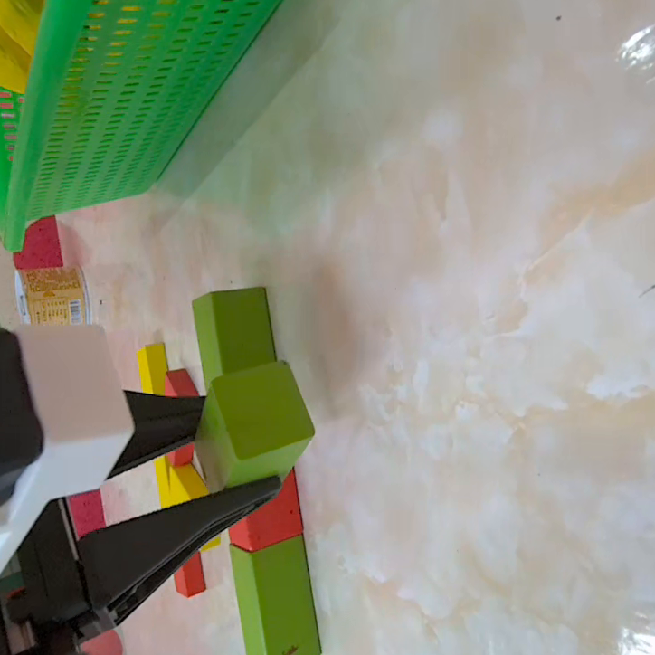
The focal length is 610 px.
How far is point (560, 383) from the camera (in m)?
0.173
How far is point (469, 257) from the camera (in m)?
0.195
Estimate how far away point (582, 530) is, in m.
0.172
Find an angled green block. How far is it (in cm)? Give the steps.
Position in the image: (233, 326)
Edges: (198, 340), (272, 328)
Span in pixels = sqrt((272 - 198)^2 + (340 - 328)^2) = 75 px
Actual span: about 3.6 cm
Depth = focal length * actual span / span in pixels = 610 * 3.6 / 75 = 29.3 cm
